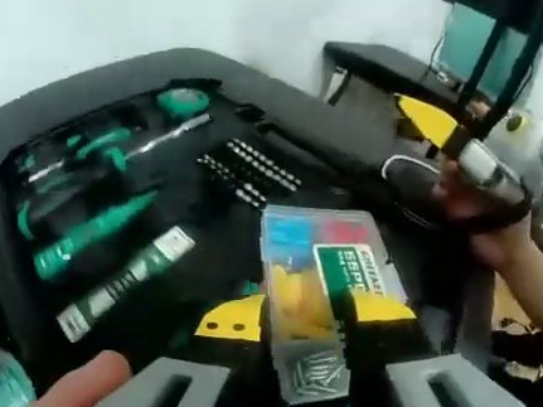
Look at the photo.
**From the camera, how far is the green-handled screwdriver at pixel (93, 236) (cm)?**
14.4 centimetres

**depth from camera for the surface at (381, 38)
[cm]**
125.4 centimetres

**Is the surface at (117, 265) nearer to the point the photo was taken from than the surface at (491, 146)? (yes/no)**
Yes

